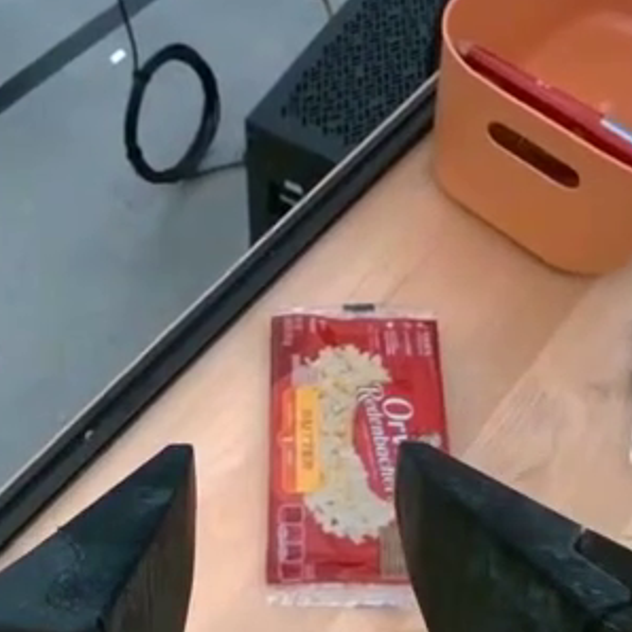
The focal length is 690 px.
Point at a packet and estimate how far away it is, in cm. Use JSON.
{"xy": [355, 350], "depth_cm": 41.6}
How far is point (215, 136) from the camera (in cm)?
158.0
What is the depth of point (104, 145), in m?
1.581
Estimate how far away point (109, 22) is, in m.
1.753
